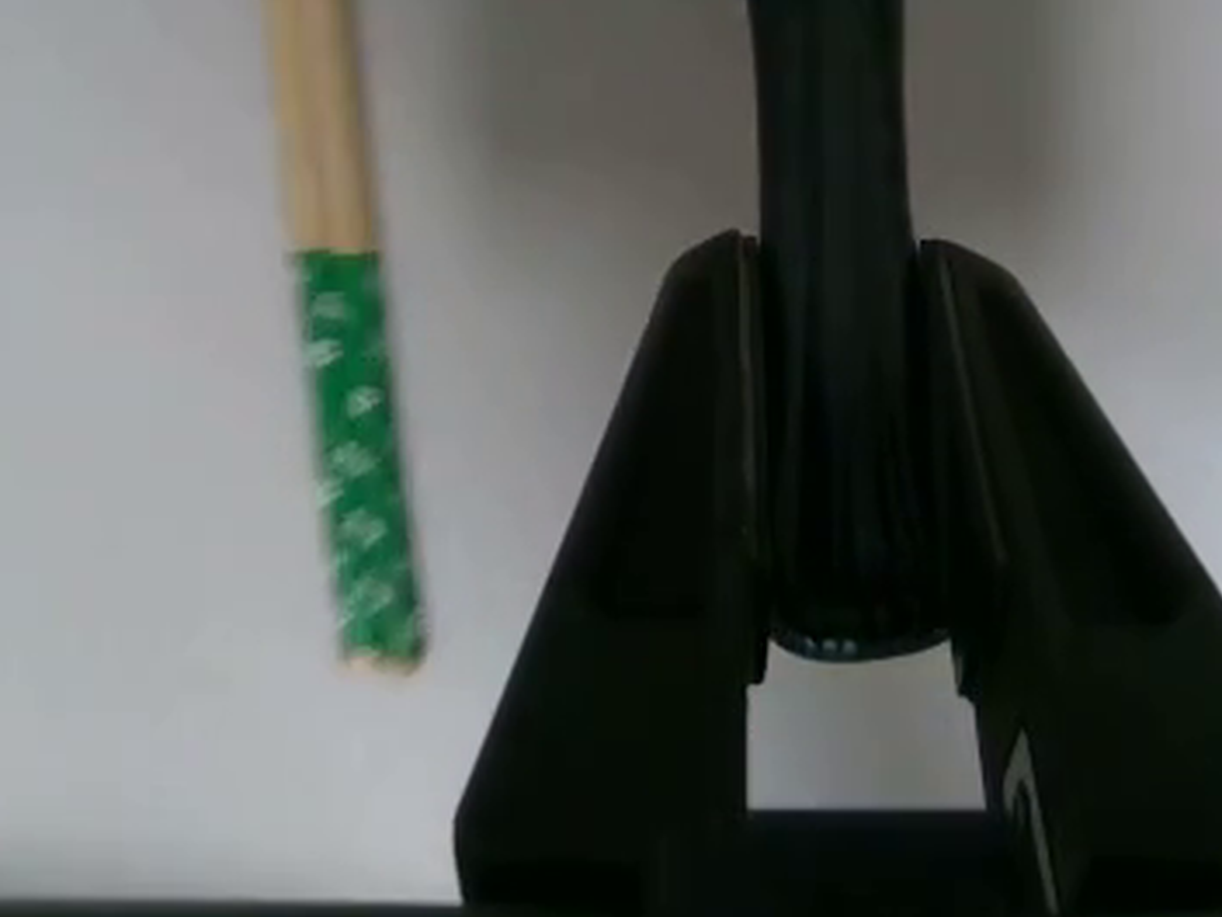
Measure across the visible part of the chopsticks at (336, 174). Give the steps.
Physical span ≈ 1.5 cm
Opposite edges: (283, 181), (370, 171)
Span in pixels = sqrt((370 - 283)^2 + (181 - 171)^2) = 88 px
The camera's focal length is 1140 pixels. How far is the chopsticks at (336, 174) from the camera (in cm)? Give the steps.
Distance from the camera = focal length * physical span / span in pixels = 1140 * 1.5 / 88 = 19.4 cm
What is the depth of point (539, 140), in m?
0.20
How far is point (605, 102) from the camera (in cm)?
19.4
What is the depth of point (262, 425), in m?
0.20
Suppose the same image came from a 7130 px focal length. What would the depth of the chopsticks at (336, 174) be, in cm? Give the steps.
Distance from the camera = focal length * physical span / span in pixels = 7130 * 1.5 / 88 = 121.5 cm
